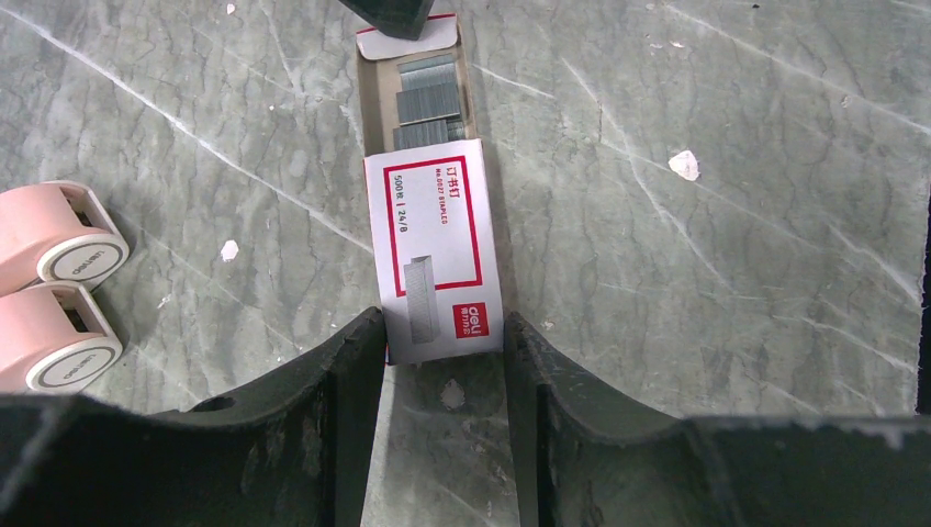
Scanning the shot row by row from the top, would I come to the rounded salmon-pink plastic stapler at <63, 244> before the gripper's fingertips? Yes.
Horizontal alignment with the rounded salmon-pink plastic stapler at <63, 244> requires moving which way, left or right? In this image, the rounded salmon-pink plastic stapler at <63, 244> sits on the gripper's left.
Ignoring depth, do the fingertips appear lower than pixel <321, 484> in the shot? No.
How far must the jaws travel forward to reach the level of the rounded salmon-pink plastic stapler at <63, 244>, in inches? Along the gripper's pointing direction, the rounded salmon-pink plastic stapler at <63, 244> lies ahead of the fingertips by 0.7in.
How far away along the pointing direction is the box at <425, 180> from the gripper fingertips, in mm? Counting only the direction the gripper points, the box at <425, 180> is ahead of the jaw tips by 35mm.
